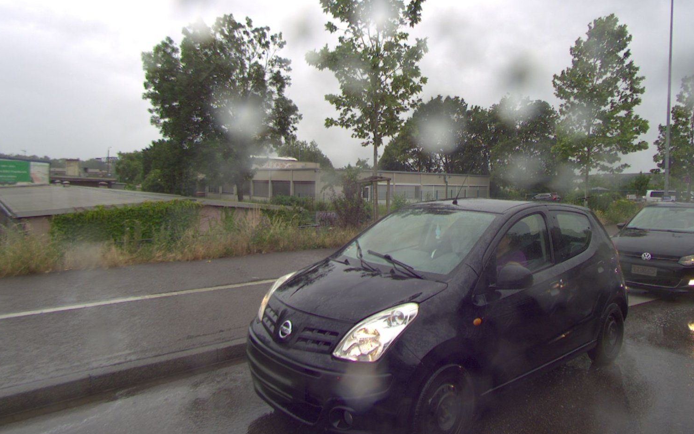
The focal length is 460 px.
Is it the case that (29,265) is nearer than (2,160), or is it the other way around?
(29,265)

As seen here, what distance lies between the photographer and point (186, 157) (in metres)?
32.7

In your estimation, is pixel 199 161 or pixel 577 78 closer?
pixel 577 78

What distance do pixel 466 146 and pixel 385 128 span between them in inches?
2409

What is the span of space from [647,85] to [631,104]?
0.89 metres

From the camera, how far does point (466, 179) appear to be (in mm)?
62166

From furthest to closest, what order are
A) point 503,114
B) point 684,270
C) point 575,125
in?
point 503,114, point 575,125, point 684,270

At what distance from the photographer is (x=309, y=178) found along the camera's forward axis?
158ft

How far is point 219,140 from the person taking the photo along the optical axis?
38.3 meters

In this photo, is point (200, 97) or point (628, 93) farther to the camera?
point (200, 97)

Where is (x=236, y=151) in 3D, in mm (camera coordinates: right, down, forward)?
(-8364, -4802, 35057)

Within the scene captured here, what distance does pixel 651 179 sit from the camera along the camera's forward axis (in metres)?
66.3

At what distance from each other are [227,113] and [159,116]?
5.83 metres

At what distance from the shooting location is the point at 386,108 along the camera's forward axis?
11773 millimetres

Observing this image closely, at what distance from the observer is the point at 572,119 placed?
19.6m

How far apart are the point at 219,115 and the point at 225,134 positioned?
4.98 ft

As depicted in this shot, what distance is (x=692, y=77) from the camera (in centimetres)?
2607

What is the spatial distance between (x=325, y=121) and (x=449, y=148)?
6190 centimetres

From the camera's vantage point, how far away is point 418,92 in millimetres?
12175

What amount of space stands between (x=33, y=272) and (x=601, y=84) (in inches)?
781

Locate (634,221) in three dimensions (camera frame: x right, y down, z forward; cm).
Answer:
(503, 7, 789)

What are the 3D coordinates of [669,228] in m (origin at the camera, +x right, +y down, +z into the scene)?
(5.18, 0.18, 7.26)

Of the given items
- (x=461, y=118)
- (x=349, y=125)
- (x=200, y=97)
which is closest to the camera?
(x=349, y=125)
